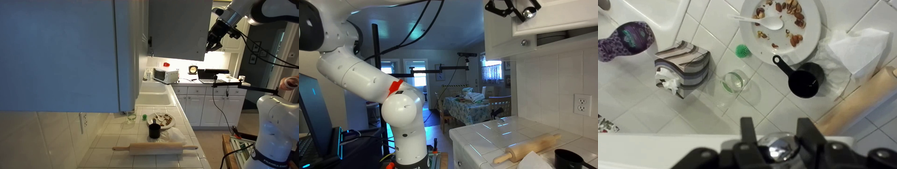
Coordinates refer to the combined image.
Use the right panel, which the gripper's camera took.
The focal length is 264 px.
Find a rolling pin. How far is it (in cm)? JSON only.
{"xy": [866, 99], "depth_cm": 60.0}
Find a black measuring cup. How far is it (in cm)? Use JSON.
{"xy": [803, 84], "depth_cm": 65.3}
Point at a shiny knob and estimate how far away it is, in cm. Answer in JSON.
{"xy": [779, 147], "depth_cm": 18.1}
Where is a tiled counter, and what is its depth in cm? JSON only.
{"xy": [848, 2], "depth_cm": 57.1}
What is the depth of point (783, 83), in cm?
75.6
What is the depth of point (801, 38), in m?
0.649
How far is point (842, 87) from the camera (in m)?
0.666
